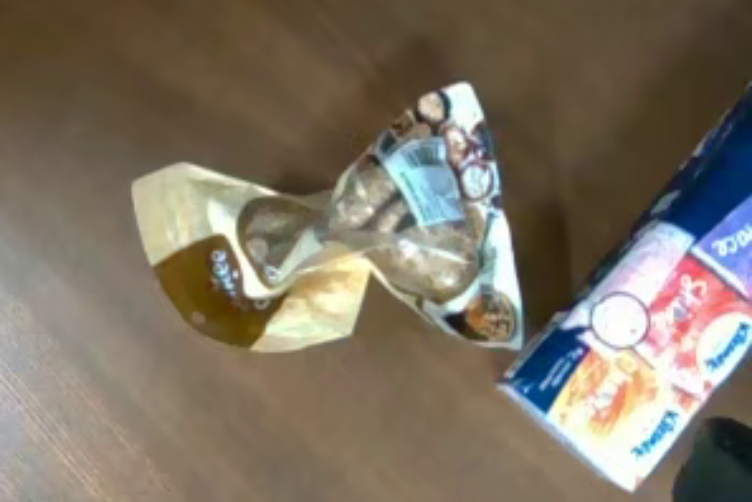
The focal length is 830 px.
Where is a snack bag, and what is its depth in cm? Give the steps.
Position in the image: (269, 257)
Edges: (162, 287), (503, 211)
Apparent size = sqrt((503 - 162)^2 + (287 - 211)^2) = 349 px
Physical size: about 18.4 cm
Distance from the camera = focal length * physical size / apparent size = 830 * 18.4 / 349 = 43.8 cm
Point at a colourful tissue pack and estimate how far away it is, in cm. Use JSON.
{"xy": [634, 356], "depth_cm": 39.3}
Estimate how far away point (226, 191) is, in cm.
44.8
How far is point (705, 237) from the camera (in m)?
0.40
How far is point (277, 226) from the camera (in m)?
0.45
